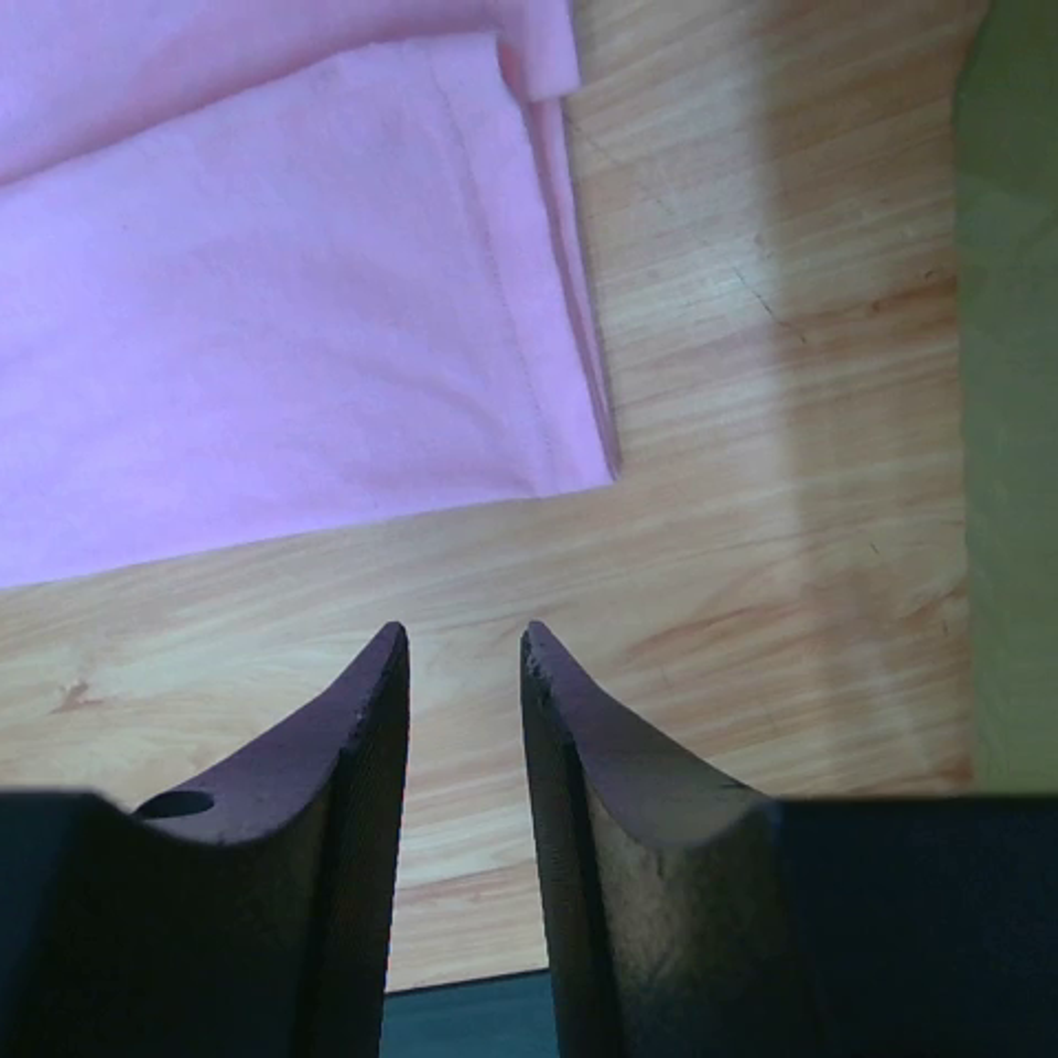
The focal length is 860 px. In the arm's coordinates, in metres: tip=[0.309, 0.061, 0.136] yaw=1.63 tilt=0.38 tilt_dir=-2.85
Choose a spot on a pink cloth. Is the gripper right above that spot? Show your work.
Pink cloth: pixel (131, 298)
Spot straight below the gripper: (504, 406)
Gap right in the picture ≈ -0.107 m
Gap up in the picture ≈ 0.031 m
Picture right, in the arm's axes = (cos(yaw), sin(yaw)) = (cos(1.63), sin(1.63)) = (-0.059, 0.998)
Picture up, in the arm's axes = (-sin(yaw), cos(yaw)) = (-0.998, -0.059)
Move = gap right × picture right + gap up × picture up = -0.107 × (-0.059, 0.998) + 0.031 × (-0.998, -0.059) = (-0.025, -0.109) m
New position = tip + move = (0.309, 0.061) + (-0.025, -0.109) = (0.284, -0.048) m
Length of the move = √((-0.025)² + (-0.109)²) = 0.112 m
Lined up (within 0.02 m)? 0.112 ≥ 0.02, so no
